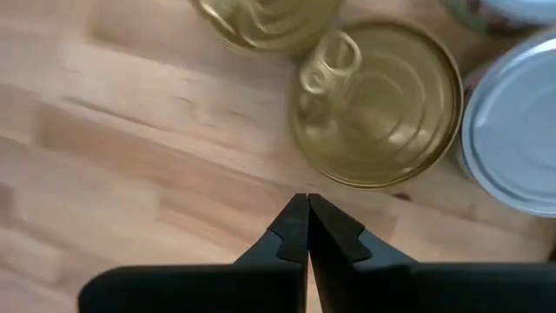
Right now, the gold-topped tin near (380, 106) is 0.07 m from the gripper tips.
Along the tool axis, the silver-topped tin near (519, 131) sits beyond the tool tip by 0.03 m.
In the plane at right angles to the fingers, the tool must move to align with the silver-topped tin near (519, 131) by 0.10 m right and 0.02 m up.
